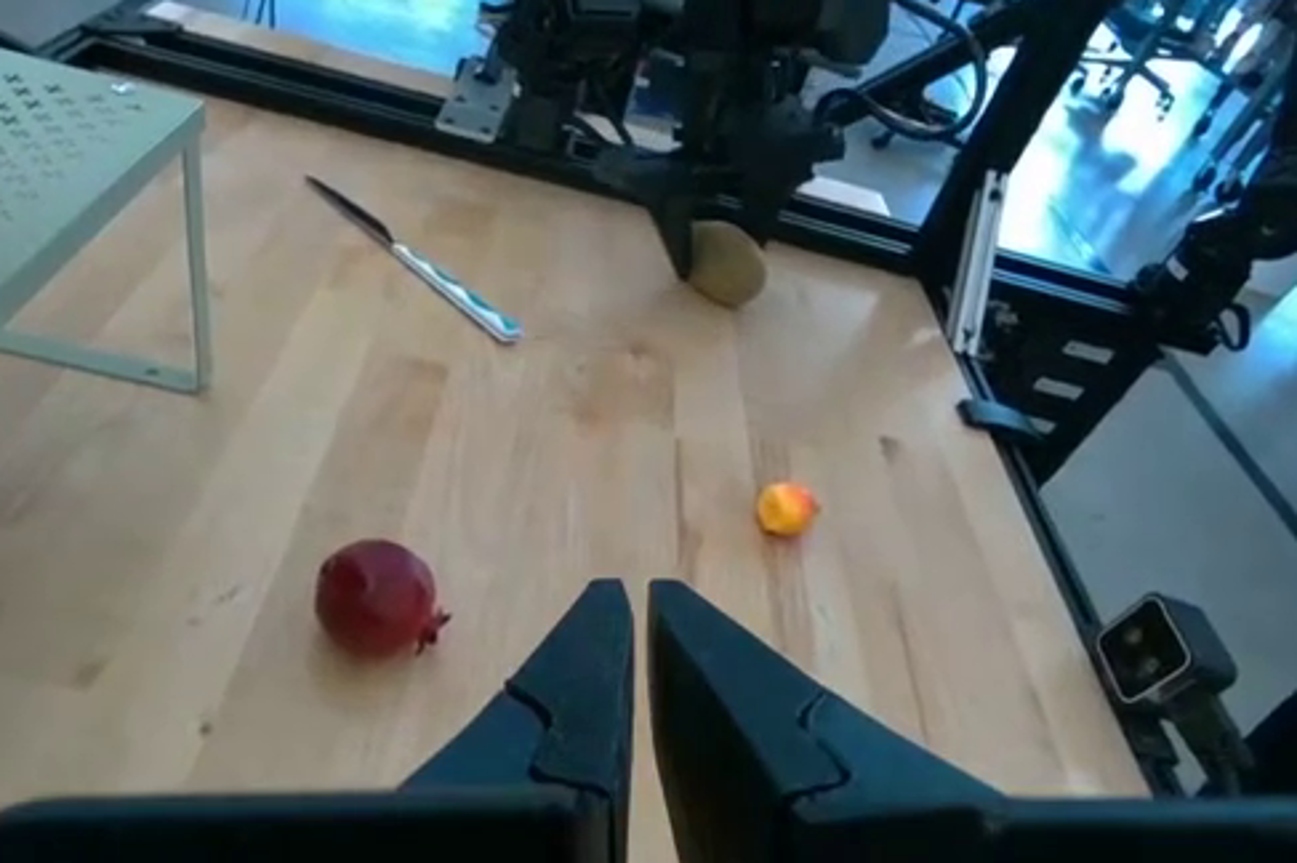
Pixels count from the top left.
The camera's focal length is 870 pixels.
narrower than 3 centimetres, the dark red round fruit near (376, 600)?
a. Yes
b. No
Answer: b. No
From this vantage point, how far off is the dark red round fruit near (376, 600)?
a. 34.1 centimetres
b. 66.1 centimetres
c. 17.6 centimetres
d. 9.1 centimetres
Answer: a. 34.1 centimetres
